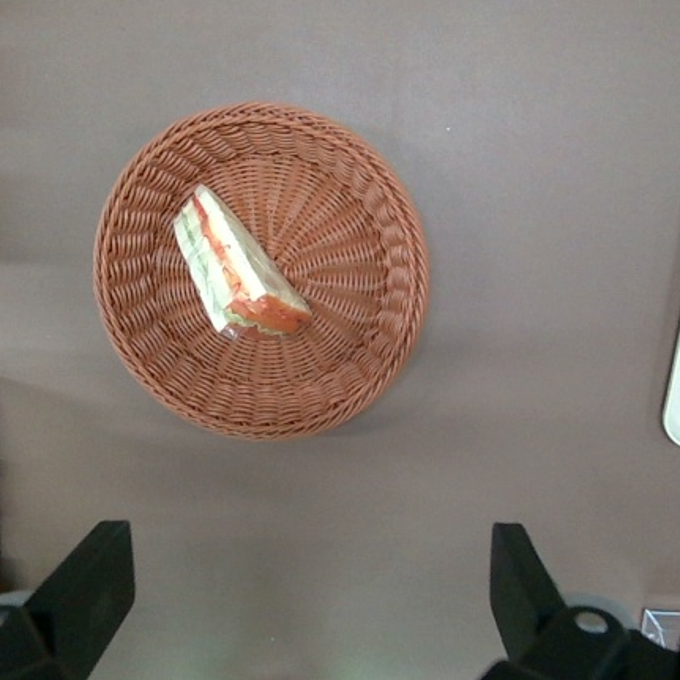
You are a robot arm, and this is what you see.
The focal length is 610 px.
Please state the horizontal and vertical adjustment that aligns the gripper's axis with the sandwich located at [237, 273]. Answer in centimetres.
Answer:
Shift 8.2 cm left and 4.8 cm up.
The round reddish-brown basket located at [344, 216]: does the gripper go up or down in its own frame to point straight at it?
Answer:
It's up in the gripper's frame.
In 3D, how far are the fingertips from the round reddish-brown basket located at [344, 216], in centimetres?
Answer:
It's 42.6 cm.
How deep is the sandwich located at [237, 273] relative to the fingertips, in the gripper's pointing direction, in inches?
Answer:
Approx. 12.7 in.
